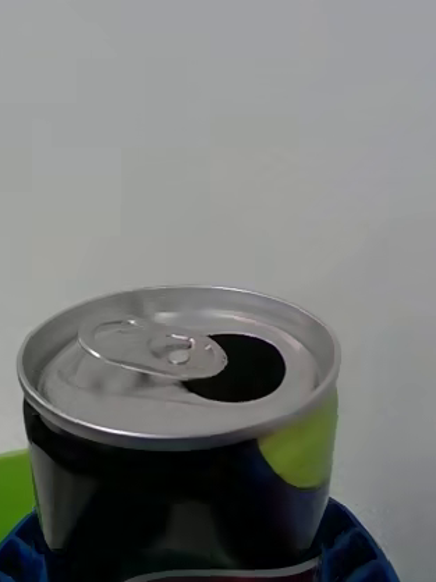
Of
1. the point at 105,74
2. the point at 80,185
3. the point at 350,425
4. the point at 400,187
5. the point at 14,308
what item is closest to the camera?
the point at 400,187

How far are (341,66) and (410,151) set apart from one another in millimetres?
36

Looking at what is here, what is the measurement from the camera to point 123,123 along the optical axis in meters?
0.270

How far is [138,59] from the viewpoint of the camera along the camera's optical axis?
9.89 inches

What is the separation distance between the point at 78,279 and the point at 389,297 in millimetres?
205

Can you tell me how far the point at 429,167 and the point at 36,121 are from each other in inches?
9.39

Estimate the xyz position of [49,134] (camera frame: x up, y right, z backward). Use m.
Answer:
(0.091, -0.098, -0.320)

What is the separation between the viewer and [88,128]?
291 millimetres

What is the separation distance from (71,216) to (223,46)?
149mm

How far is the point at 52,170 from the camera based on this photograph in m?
0.328

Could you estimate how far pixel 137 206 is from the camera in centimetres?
27.8

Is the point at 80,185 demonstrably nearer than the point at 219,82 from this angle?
No

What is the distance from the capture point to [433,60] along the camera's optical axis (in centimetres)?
16.5

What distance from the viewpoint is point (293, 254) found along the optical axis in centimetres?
21.8

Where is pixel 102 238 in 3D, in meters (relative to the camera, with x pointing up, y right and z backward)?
(0.029, -0.065, -0.307)

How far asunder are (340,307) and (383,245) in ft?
0.097

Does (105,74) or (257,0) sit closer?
(257,0)

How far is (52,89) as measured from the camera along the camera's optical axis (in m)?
0.306

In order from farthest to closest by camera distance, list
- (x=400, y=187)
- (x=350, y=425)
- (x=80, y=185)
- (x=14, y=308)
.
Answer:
1. (x=14, y=308)
2. (x=80, y=185)
3. (x=350, y=425)
4. (x=400, y=187)

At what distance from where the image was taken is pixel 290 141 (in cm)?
20.6

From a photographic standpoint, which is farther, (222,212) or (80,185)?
(80,185)

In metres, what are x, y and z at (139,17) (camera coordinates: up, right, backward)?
(0.119, -0.034, -0.244)
